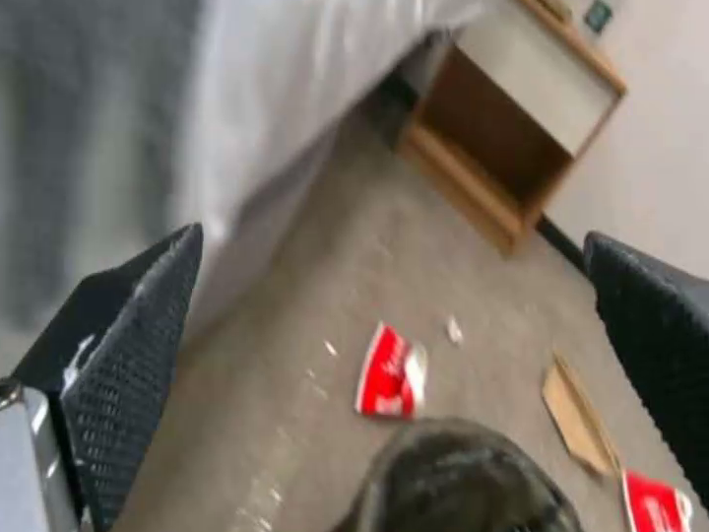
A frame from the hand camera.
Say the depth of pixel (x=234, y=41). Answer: Somewhere near 16.3 cm.
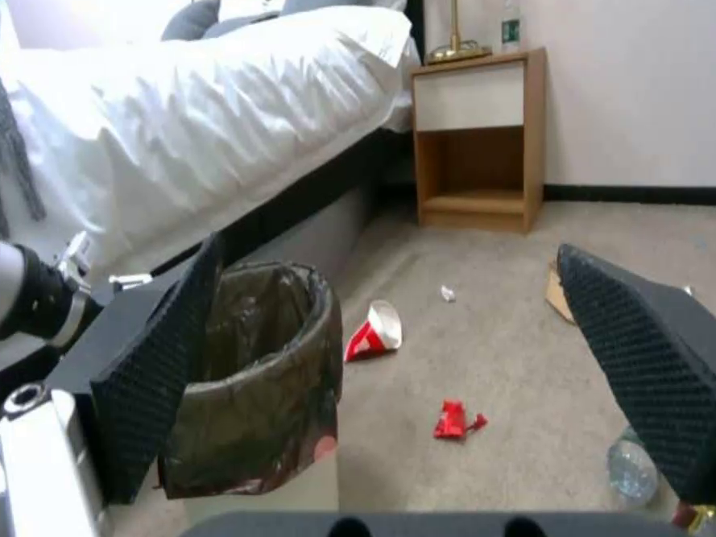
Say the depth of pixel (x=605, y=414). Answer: Somewhere near 63.8 cm.
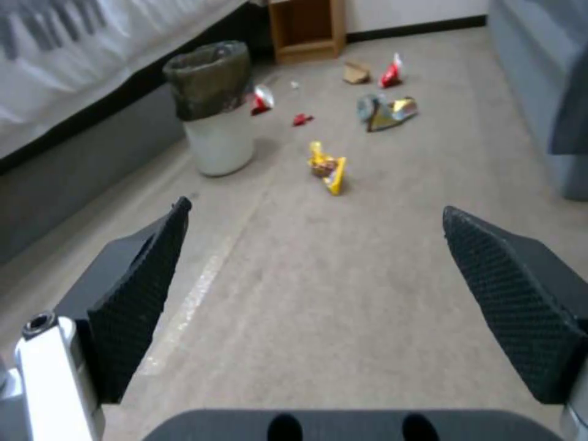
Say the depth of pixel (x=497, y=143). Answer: Somewhere near 79.2 cm.
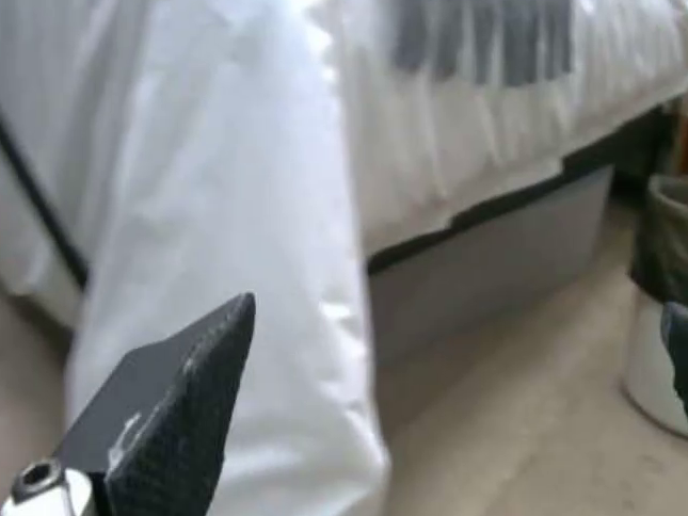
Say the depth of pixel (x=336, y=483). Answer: Somewhere near 33.2 cm.
